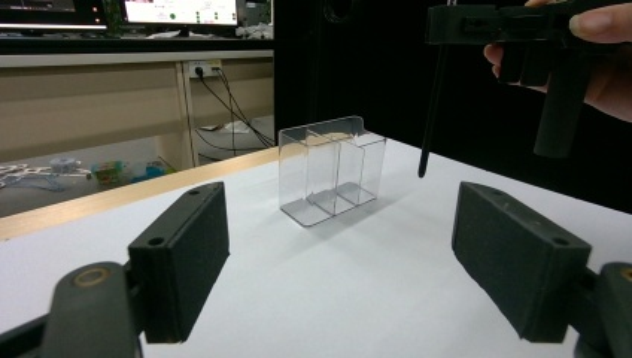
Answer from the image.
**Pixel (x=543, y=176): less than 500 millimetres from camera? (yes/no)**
No.

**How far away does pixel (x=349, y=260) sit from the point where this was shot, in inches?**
12.9 inches.

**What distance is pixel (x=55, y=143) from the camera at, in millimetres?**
1315 millimetres.

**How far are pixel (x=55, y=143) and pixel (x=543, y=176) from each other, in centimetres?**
177.6 centimetres.

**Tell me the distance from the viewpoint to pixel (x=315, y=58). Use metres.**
1.377 metres.

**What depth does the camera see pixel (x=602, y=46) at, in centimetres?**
21.4 centimetres.

